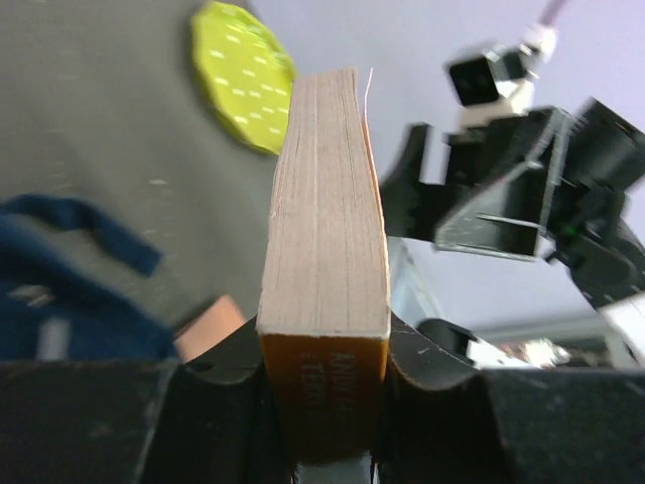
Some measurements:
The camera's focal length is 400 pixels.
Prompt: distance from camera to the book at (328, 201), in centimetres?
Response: I'd say 8.7 cm.

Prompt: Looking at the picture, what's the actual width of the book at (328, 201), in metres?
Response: Something like 0.023 m.

